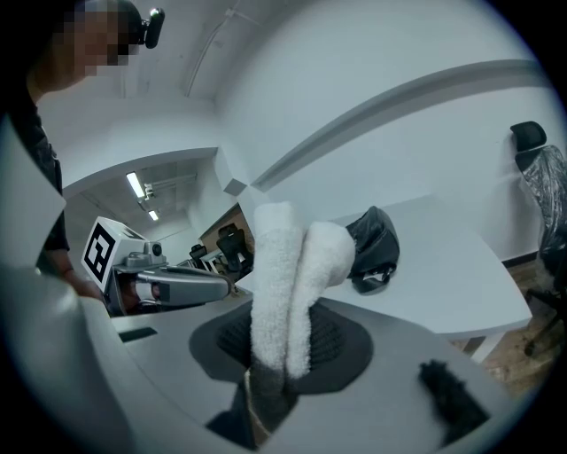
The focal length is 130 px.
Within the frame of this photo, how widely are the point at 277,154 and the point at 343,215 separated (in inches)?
33.46

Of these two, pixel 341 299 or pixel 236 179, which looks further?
pixel 236 179

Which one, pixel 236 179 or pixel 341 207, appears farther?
pixel 236 179

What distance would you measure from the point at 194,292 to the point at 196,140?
77.53 inches

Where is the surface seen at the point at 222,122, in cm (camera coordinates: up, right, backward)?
(151.6, -90.6, -154.1)

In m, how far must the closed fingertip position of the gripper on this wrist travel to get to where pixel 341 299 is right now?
0.299

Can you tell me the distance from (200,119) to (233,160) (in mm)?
834

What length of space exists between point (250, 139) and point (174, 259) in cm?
603.3

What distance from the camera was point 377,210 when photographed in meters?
0.400

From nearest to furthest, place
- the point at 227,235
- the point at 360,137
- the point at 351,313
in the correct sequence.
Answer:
the point at 351,313, the point at 360,137, the point at 227,235

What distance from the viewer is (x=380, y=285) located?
0.845 ft

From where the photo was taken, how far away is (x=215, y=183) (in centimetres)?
241.9

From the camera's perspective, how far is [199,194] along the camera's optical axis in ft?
10.917

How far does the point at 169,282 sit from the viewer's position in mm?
108

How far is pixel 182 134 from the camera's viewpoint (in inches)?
47.95

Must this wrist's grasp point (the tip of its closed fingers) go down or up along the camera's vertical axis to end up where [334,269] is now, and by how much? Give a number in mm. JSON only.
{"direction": "up", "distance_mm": 23}

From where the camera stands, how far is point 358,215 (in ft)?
3.188

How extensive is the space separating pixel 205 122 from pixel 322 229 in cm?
225.8

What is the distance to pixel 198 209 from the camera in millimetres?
3884

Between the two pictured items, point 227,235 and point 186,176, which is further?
point 186,176

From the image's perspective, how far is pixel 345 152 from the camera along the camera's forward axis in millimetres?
939

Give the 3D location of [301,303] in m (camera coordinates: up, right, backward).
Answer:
(-0.047, 0.010, -0.076)

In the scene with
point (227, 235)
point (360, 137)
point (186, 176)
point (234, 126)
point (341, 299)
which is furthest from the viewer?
point (186, 176)

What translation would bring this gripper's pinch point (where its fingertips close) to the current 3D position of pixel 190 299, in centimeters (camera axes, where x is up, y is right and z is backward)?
(-2.5, -9.6, -1.1)

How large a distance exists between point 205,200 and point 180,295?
12.112 ft

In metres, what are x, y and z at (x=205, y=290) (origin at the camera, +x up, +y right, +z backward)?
(-0.070, -0.089, -0.128)

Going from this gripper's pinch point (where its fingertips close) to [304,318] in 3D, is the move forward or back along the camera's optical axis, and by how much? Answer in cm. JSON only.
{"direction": "back", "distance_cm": 3.3}
